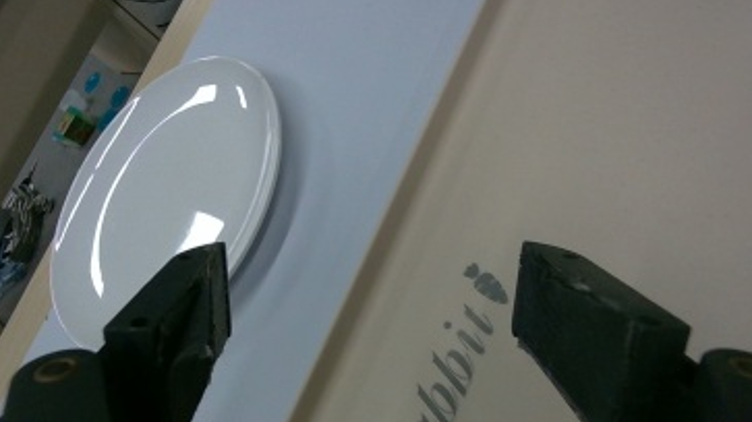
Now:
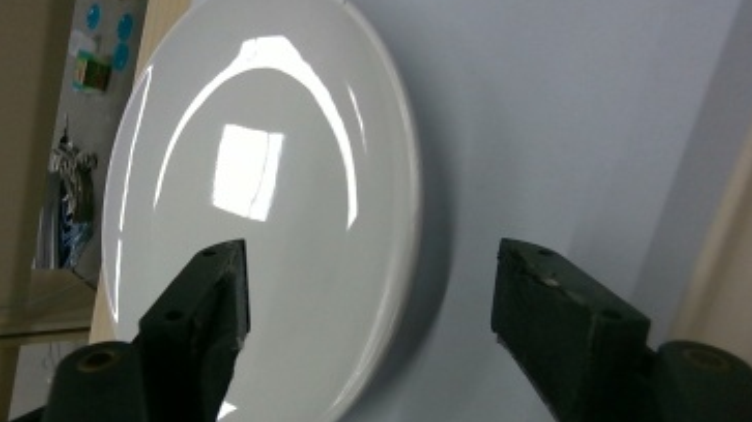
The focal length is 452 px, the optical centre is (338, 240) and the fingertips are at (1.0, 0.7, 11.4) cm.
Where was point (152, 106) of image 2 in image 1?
[126, 130]
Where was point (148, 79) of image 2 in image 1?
[132, 107]
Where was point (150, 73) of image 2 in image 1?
[135, 102]
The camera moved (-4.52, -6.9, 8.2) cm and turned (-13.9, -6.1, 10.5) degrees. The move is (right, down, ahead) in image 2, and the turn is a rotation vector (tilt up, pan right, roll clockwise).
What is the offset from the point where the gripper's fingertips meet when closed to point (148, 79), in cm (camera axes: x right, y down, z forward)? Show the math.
Match in image 1: (132, 107)
Lens distortion: small
Without the rotation = (132, 107) rotated by (13.9, 6.1, -10.5) degrees = (139, 26)
Parallax in y = 26 − 79 = -53 px
Pixels from centre = 26 − 240 = -214 px
Depth = (focal length × move down − pixels from centre × move ahead) ÷ parallax = (452 × (-6.9) − (-214) × 8.2) ÷ (-53) = (-3118.8 − (-1754.8)) ÷ (-53) = -1364 ÷ (-53) = 25.7 cm
Right of the camera = (x − centre x) × depth ÷ focal length = (148 − 338) × 25.7 ÷ 452 = -10.8 cm
Down from the camera = (y − centre y) × depth ÷ focal length = (79 − 240) × 25.7 ÷ 452 = -9.2 cm
Offset = (right, down, depth) − fingertips = (-10.8, -9.2, 25.7) − (1.0, 0.7, 11.4) = (-11.8, -9.9, 14.3) cm
Between the fingers? no
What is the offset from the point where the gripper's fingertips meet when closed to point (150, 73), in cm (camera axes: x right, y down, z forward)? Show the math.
Match in image 1: (135, 102)
Lens distortion: small
Without the rotation = (135, 102) rotated by (13.9, 6.1, -10.5) degrees = (141, 20)
Parallax in y = 20 − 73 = -53 px
Pixels from centre = 20 − 240 = -220 px
Depth = (focal length × move down − pixels from centre × move ahead) ÷ parallax = (452 × (-6.9) − (-220) × 8.2) ÷ (-53) = (-3118.8 − (-1804)) ÷ (-53) = -1314.8 ÷ (-53) = 24.8 cm
Right of the camera ≈ -10.5 cm
Down from the camera ≈ -9.3 cm
Offset = (right, down, depth) − fingertips = (-10.5, -9.3, 24.8) − (1.0, 0.7, 11.4) = (-11.5, -10.0, 13.4) cm
Between the fingers? no
